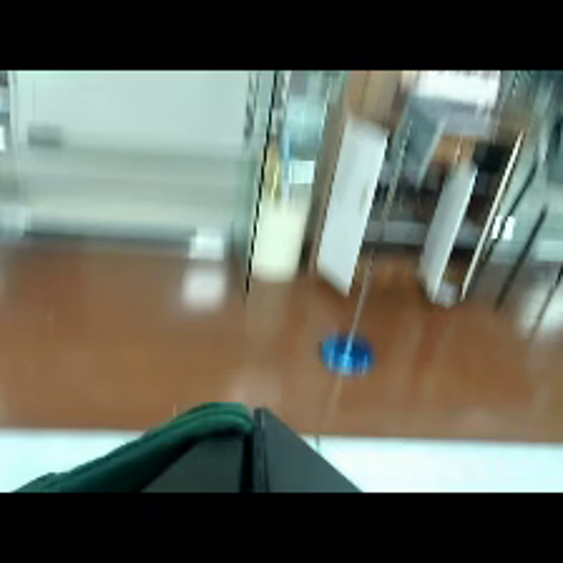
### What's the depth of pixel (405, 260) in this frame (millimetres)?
1523

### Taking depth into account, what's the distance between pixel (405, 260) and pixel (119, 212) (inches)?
29.9

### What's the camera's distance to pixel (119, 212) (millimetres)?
1480

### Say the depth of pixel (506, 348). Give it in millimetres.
1298

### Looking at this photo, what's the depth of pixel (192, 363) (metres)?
1.132

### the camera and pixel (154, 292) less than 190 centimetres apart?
Yes

